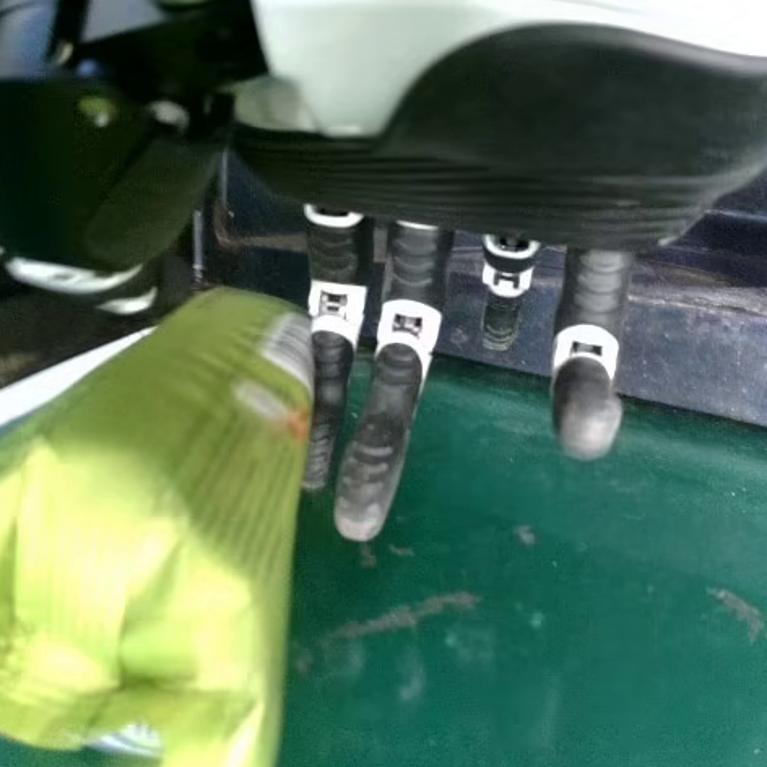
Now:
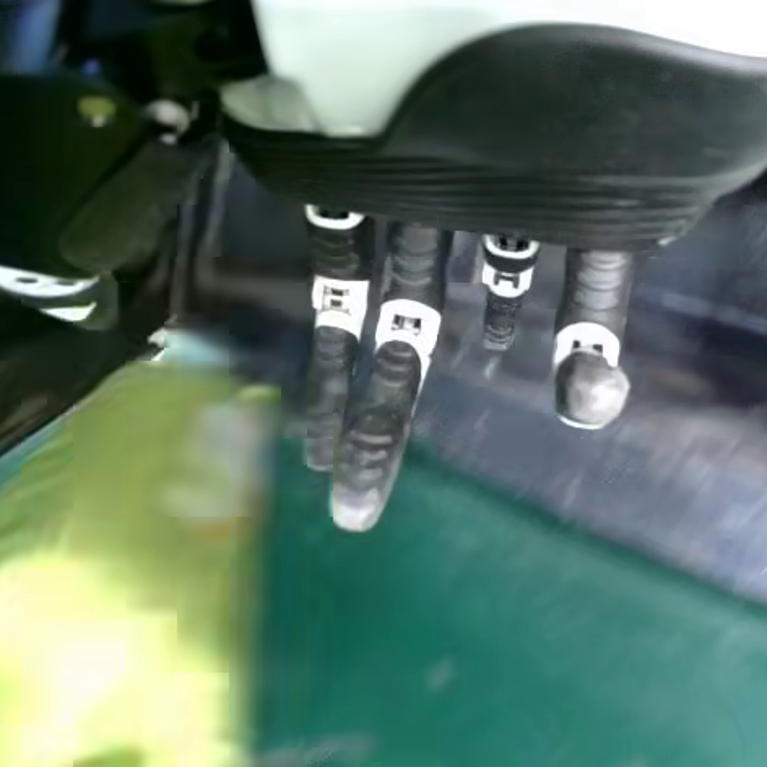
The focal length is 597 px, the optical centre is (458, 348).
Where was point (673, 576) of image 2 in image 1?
[723, 435]
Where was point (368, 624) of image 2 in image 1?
[447, 509]
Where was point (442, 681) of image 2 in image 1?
[530, 545]
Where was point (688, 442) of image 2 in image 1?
[714, 312]
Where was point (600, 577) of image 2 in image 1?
[655, 446]
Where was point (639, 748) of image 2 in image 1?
[728, 578]
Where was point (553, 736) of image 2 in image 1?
[646, 577]
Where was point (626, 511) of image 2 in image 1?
[669, 380]
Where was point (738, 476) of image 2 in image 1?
out of view
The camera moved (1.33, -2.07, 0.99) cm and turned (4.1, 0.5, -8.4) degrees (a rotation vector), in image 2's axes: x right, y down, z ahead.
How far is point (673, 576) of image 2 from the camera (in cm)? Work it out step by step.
Match in image 1: (723, 435)
Lens distortion: too large to triangulate
Depth: about 19.9 cm
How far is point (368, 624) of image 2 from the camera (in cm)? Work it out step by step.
Match in image 1: (447, 509)
Lens distortion: too large to triangulate
Depth: about 15.9 cm
